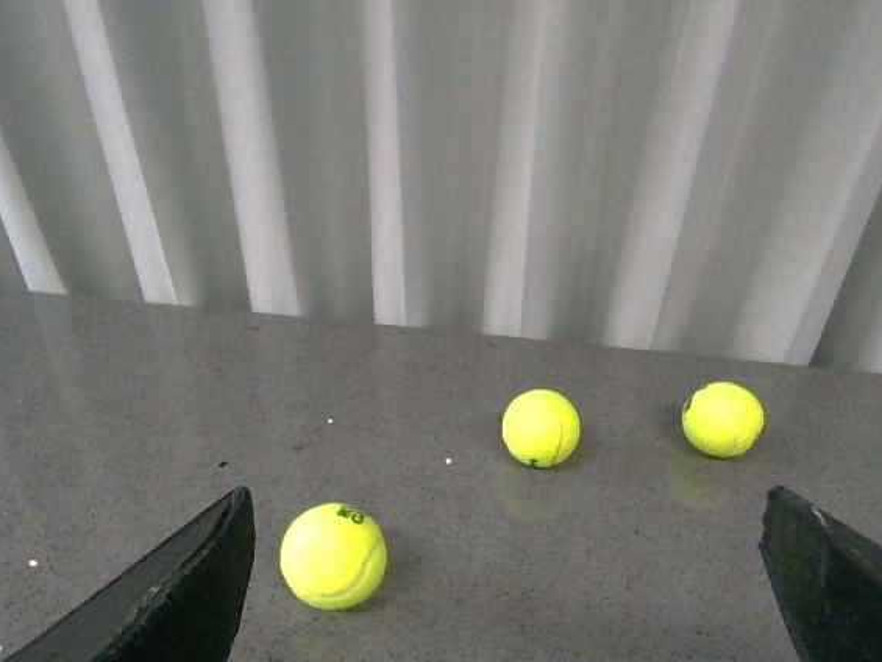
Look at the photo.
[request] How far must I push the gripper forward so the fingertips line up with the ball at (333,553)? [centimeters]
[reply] 19.6 centimeters.
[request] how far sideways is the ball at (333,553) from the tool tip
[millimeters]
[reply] Left: 76 millimeters.
